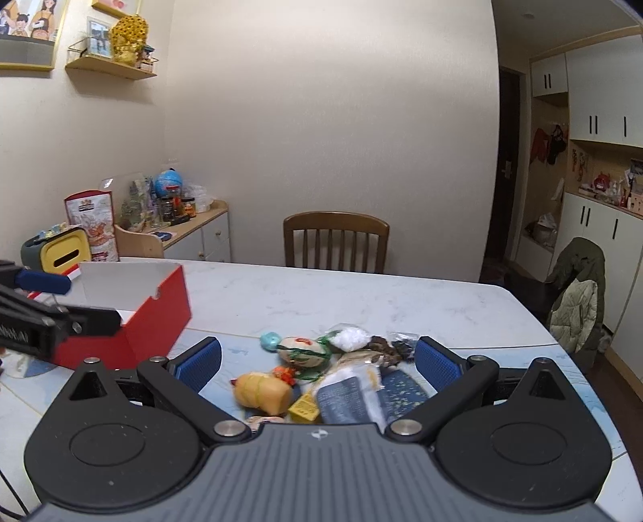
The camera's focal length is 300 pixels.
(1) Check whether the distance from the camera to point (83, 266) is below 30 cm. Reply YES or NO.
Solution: NO
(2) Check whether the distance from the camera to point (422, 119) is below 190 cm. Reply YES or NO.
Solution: YES
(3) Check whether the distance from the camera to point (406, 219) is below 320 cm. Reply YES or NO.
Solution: YES
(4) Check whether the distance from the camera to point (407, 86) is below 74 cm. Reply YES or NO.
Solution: NO
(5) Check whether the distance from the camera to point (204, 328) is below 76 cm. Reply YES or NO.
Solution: YES
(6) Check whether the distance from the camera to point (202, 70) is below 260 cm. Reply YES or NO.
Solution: YES
